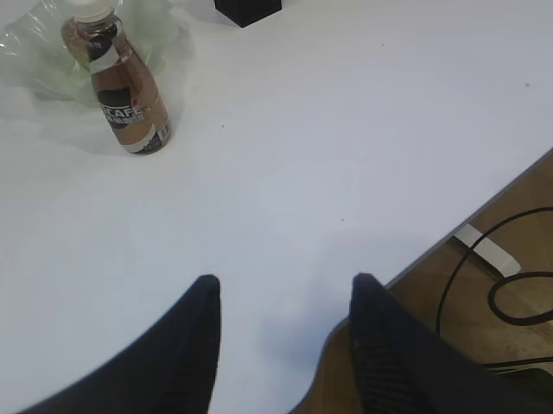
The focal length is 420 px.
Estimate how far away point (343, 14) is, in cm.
60.1
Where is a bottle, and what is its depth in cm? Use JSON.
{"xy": [123, 84], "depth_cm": 38.9}
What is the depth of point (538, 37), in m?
0.54
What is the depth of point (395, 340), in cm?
8.4
